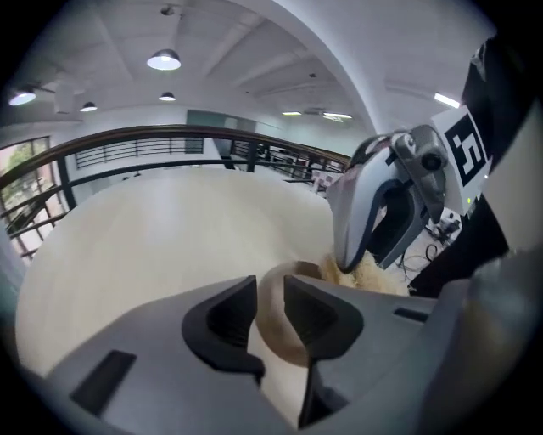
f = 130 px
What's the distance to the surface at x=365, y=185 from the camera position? about 86 millimeters
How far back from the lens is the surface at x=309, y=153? about 1382 millimeters
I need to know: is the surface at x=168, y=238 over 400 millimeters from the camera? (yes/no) no
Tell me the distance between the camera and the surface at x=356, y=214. about 89 millimeters
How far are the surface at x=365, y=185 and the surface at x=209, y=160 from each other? about 971 millimeters
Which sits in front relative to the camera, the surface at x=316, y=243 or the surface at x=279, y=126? the surface at x=316, y=243
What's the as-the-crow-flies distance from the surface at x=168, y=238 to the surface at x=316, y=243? about 300 millimeters
